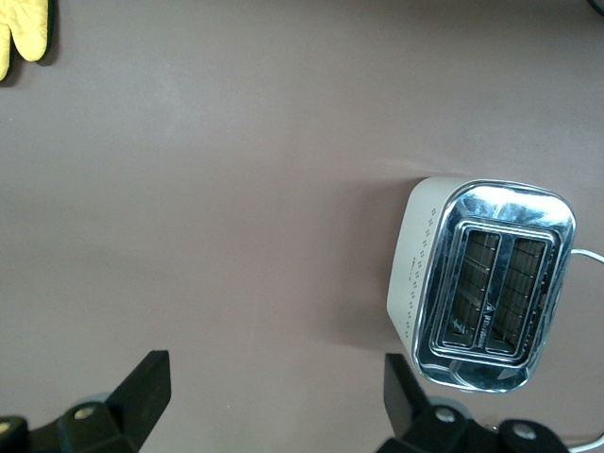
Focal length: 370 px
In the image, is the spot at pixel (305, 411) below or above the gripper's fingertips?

below

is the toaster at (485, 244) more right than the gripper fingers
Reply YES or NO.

YES

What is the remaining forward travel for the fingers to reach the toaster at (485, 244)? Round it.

10 in

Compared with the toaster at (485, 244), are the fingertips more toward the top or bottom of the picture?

bottom

